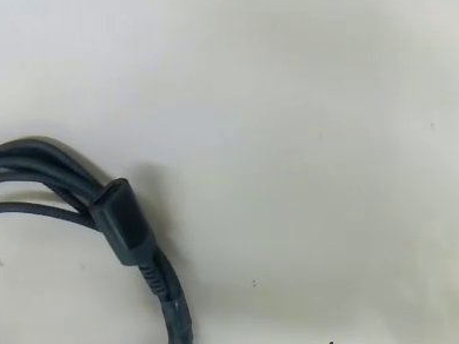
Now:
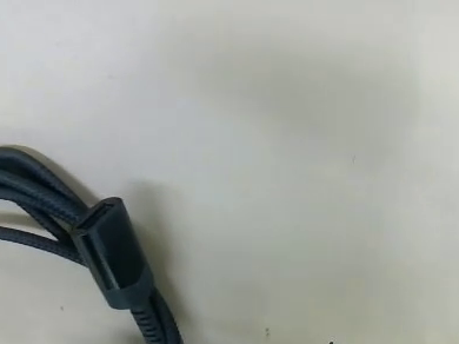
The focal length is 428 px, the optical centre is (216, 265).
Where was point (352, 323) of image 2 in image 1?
[328, 275]
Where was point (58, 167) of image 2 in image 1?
[75, 153]
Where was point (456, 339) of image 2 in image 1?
[425, 292]
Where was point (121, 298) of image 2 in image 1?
[130, 257]
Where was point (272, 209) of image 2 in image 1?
[253, 181]
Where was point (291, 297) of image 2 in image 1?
[273, 253]
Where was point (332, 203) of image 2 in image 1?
[304, 175]
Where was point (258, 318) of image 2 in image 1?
[246, 271]
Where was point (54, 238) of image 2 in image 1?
[75, 210]
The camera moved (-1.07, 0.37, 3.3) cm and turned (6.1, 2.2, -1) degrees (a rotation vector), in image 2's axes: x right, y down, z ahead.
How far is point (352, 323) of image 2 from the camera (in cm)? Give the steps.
Match in image 1: (328, 275)
Lens distortion: too large to triangulate
Estimated depth ≈ 17.3 cm
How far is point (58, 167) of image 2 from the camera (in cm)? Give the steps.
Match in image 1: (75, 153)
Lens distortion: too large to triangulate
Estimated depth ≈ 13.6 cm
